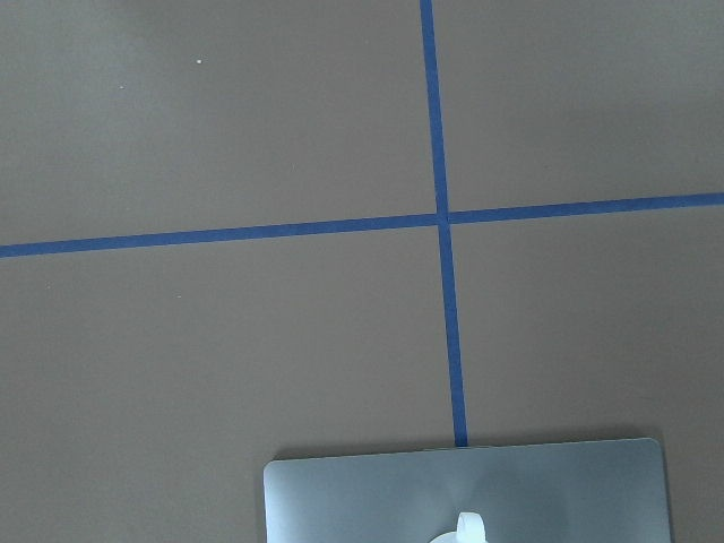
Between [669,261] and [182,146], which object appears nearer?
[669,261]

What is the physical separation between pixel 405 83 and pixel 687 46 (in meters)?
0.233

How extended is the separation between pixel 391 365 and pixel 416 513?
0.114 metres

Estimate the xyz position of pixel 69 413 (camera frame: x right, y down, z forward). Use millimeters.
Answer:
(-244, 117, 438)

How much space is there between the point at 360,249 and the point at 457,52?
0.605 feet

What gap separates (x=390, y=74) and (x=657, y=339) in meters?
0.305

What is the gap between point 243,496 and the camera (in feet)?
1.393

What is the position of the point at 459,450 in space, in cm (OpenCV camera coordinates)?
(7.6, 13.8, 41.0)

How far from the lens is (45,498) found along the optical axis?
433 millimetres

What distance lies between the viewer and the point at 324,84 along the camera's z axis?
44.4 cm

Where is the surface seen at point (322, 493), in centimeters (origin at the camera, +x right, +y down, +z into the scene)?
(-3.1, 17.3, 41.3)

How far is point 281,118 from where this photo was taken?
44.4cm

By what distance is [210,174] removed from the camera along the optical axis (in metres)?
0.445

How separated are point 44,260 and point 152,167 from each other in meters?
0.122

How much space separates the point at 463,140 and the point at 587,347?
0.195 m

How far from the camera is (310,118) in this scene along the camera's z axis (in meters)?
0.443

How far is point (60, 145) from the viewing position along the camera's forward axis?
0.454 m

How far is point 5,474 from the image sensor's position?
1.433ft

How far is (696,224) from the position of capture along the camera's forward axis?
0.419 meters

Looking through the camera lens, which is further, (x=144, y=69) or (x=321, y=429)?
(x=144, y=69)

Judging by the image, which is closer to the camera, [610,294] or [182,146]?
[610,294]
